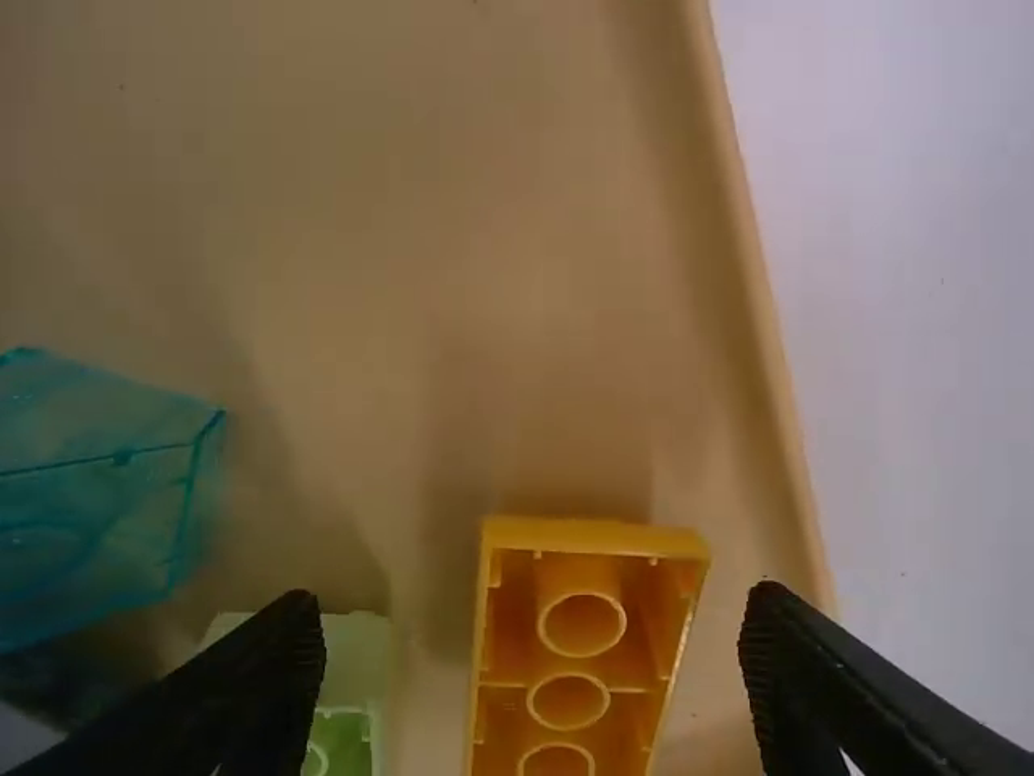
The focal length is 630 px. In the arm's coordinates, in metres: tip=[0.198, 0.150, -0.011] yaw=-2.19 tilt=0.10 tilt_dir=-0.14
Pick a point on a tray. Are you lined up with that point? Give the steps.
Tray: at (519, 290)
Where the gripper would land: (534, 623)
Error right in the picture ≈ -0.003 m
Error up in the picture ≈ 0.047 m
Picture right, in the arm's axes = (cos(yaw), sin(yaw)) = (cos(-2.19), sin(-2.19)) = (-0.580, -0.814)
Picture up, in the arm's axes = (-sin(yaw), cos(yaw)) = (0.814, -0.580)
Move = error right × picture right + error up × picture up = -0.003 × (-0.580, -0.814) + 0.047 × (0.814, -0.580) = (0.040, -0.025) m
New position = tip + move = (0.198, 0.150) + (0.040, -0.025) = (0.238, 0.125) m
Length of the move = √(0.040² + (-0.025)²) = 0.047 m
Lined up (within 0.02 m)? 0.047 ≥ 0.02, so no
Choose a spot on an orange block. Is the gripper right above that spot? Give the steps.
Orange block: at (574, 687)
Where the gripper would land: (534, 623)
Error right in the picture ≈ 0.006 m
Error up in the picture ≈ -0.014 m
Picture right, in the arm's axes = (cos(yaw), sin(yaw)) = (cos(-2.19), sin(-2.19)) = (-0.580, -0.814)
Picture up, in the arm's axes = (-sin(yaw), cos(yaw)) = (0.814, -0.580)
Move = error right × picture right + error up × picture up = 0.006 × (-0.580, -0.814) + (-0.014) × (0.814, -0.580) = (-0.015, 0.003) m
New position = tip + move = (0.198, 0.150) + (-0.015, 0.003) = (0.183, 0.153) m
Length of the move = √((-0.015)² + 0.003²) = 0.015 m
Lined up (within 0.02 m)? 0.015 < 0.02, so yes
